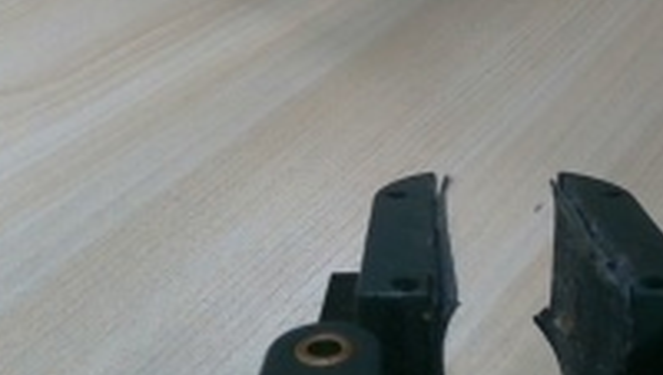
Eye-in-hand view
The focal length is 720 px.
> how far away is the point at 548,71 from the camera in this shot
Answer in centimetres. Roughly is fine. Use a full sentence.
In this image, the depth of the point at 548,71 is roughly 22 centimetres.
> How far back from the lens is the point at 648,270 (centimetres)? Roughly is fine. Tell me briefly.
The point at 648,270 sits 7 centimetres from the camera.
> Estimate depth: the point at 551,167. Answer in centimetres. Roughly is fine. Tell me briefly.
The depth of the point at 551,167 is 19 centimetres.
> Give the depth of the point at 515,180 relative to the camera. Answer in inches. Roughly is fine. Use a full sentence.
The z-distance from the camera to the point at 515,180 is 7 inches.
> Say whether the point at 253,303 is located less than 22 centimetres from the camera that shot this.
yes
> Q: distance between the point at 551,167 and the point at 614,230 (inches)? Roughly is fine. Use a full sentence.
The actual distance between the point at 551,167 and the point at 614,230 is close to 5 inches.
